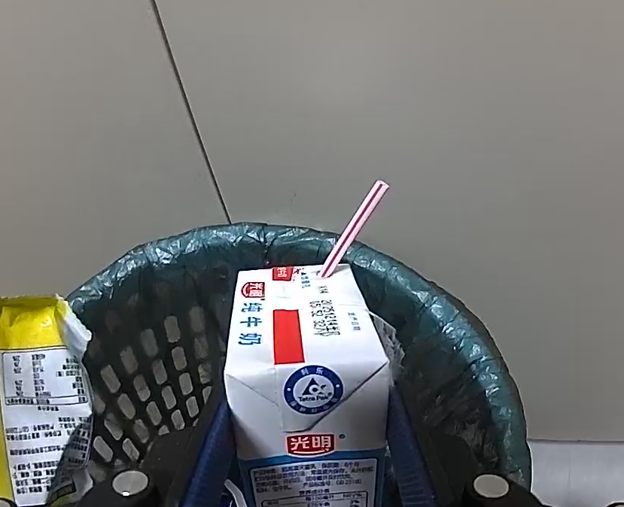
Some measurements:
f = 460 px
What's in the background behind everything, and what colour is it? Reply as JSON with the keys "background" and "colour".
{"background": "plain smooth panels with a dark seam", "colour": "grey"}
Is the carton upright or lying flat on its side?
The carton is being held roughly upright, tilted so its top can be seen.
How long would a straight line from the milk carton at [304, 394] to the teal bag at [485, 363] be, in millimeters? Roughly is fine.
128 millimetres.
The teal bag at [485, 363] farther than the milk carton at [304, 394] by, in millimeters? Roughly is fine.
96 millimetres.
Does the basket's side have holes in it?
Yes, its side has a pattern of holes.
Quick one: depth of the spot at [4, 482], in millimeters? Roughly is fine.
122 millimetres.
